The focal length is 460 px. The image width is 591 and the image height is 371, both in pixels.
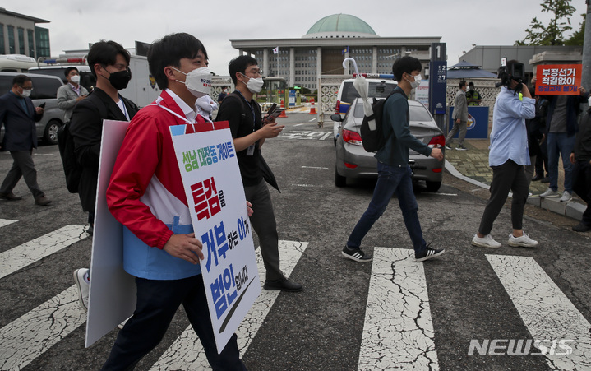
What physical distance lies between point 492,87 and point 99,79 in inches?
837

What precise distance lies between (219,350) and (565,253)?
14.3ft

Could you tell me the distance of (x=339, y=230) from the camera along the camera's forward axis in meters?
5.63

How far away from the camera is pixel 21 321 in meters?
3.38

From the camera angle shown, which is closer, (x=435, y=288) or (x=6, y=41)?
(x=435, y=288)

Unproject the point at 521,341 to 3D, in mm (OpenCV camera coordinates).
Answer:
(1532, 1058, 3098)

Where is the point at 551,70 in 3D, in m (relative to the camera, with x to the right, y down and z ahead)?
(3.84, -1.72, 6.85)

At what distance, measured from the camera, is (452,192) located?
8125mm

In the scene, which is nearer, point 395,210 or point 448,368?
point 448,368

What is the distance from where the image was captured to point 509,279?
4.17 m

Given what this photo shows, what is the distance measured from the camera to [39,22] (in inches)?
3041

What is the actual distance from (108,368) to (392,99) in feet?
10.7

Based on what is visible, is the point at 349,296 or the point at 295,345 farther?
the point at 349,296

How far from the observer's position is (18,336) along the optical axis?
3.17m

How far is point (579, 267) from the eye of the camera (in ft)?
14.7

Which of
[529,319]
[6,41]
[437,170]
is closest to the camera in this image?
[529,319]

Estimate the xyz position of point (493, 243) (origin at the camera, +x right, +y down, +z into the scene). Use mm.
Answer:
(2165, 638, 4996)

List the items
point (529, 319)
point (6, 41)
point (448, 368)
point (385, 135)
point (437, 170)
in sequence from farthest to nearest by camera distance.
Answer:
point (6, 41) > point (437, 170) > point (385, 135) > point (529, 319) > point (448, 368)

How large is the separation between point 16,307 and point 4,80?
10.9 metres

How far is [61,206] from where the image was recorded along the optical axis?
269 inches

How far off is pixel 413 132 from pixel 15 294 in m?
5.89

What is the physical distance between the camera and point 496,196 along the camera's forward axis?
485 centimetres

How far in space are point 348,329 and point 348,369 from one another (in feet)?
1.66
